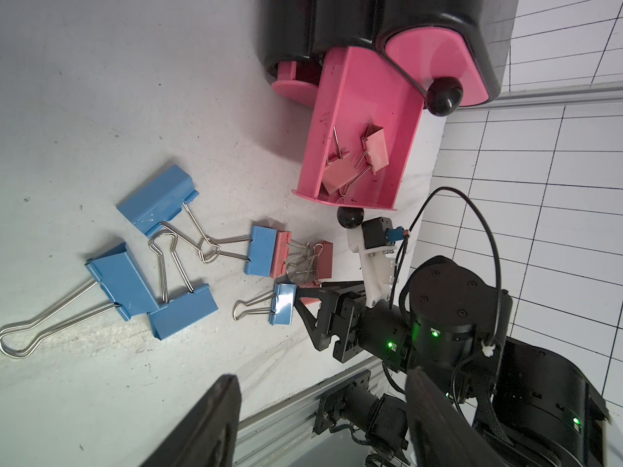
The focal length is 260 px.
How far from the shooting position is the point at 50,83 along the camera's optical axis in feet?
0.501

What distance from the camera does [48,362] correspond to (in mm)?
176

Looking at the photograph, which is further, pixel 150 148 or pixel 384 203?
pixel 384 203

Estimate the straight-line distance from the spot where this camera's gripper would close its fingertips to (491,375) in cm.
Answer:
16.9

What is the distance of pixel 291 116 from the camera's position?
11.93 inches

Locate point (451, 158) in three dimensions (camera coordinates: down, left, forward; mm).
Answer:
(-218, -436, 816)

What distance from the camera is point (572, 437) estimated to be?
0.603 ft

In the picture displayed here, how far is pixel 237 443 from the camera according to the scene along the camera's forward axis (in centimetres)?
33.7

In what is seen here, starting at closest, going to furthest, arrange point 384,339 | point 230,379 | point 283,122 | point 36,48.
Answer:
1. point 230,379
2. point 36,48
3. point 384,339
4. point 283,122

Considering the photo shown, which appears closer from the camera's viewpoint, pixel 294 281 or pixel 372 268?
pixel 372 268

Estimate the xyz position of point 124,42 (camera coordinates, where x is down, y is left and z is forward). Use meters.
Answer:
(-0.119, 0.124, 0.175)

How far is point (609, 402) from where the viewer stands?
55.0 cm

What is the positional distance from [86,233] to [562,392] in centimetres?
36.6

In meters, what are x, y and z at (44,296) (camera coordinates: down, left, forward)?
(0.038, 0.171, 0.168)

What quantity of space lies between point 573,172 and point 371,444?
0.739 m

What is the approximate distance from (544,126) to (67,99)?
93.4 cm

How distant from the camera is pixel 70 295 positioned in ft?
0.584

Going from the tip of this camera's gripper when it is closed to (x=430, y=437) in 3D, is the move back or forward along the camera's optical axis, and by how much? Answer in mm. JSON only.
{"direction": "back", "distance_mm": 22}

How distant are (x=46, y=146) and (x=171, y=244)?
0.097 meters

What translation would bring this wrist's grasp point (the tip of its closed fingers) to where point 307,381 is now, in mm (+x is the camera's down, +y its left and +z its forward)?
(185, 8, 350)

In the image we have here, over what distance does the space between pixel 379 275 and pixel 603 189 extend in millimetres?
680

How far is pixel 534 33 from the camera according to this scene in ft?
1.824

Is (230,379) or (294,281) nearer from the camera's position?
(230,379)

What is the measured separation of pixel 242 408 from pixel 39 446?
0.197m

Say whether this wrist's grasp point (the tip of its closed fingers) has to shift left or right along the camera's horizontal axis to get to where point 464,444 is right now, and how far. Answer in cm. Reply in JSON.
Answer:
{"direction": "right", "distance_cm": 3.5}

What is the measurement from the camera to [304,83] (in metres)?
0.237

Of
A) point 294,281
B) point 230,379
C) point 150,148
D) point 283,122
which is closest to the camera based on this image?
point 230,379
